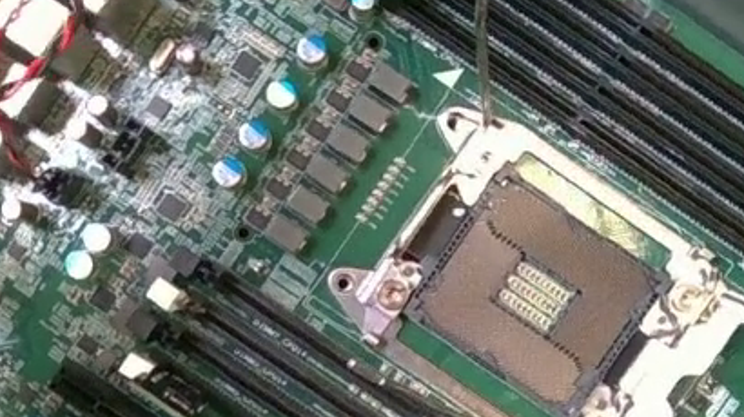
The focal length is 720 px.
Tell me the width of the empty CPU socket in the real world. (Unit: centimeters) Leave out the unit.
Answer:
6.1
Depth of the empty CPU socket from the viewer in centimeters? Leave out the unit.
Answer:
20.8
